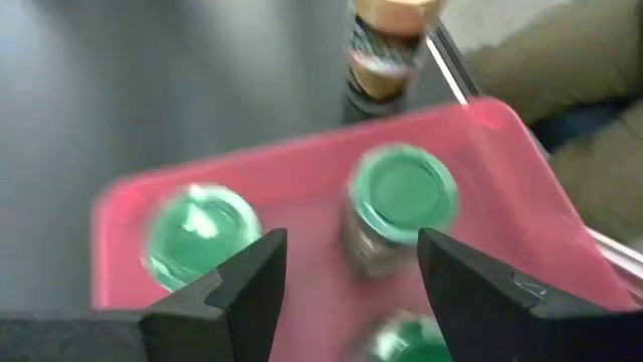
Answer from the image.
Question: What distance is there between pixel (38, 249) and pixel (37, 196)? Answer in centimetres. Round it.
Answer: approx. 4 centimeters

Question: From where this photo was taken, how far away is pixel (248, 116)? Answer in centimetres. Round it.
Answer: approx. 29 centimeters

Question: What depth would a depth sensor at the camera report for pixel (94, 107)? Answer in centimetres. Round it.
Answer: approx. 29 centimeters

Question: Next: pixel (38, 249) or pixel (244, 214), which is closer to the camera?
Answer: pixel (244, 214)

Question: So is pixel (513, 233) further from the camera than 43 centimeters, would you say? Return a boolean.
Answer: false

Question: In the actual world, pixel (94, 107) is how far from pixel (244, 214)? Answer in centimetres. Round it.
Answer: approx. 25 centimeters

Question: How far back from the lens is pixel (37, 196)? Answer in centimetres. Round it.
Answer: approx. 26 centimeters

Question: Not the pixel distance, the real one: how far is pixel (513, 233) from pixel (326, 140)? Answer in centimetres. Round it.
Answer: approx. 15 centimeters

